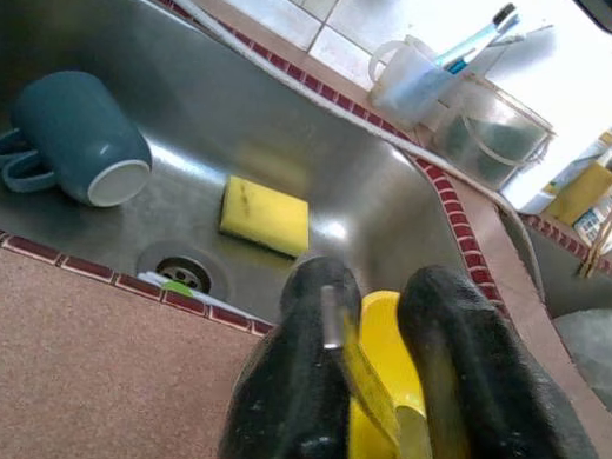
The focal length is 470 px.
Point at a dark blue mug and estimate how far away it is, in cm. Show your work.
Location: (80, 137)
Edges: (14, 190), (121, 110)
Size in pixels = sqrt((121 - 14)^2 + (190 - 110)^2) = 134 px
Actual size: about 10.5 cm
Depth = focal length * actual size / size in pixels = 470 * 10.5 / 134 = 36.8 cm
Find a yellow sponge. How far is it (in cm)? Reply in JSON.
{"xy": [264, 215], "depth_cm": 50.7}
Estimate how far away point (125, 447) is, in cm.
15.0
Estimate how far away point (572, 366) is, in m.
0.38
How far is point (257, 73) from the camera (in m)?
0.46
